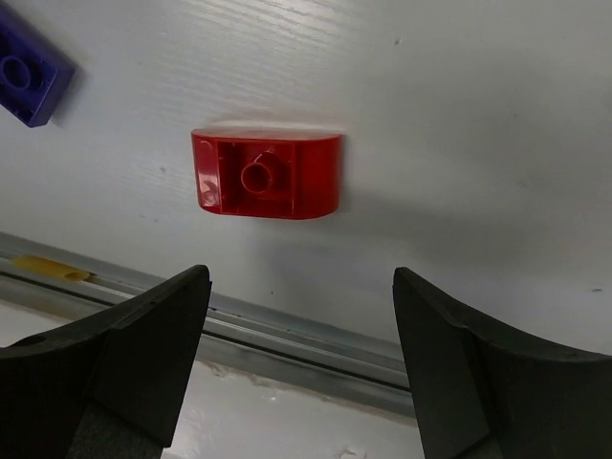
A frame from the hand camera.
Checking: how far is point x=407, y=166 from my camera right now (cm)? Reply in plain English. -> 15.9 cm or so.
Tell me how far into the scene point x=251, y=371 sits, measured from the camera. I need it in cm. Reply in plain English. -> It's about 21.0 cm away.
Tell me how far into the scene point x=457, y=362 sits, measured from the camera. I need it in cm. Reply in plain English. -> I'd estimate 8.2 cm.
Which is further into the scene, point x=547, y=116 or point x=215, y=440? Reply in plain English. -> Point x=215, y=440 is the farther one.
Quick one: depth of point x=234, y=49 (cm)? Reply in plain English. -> Roughly 14.9 cm.
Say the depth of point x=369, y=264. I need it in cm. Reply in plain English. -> Close to 18.0 cm.
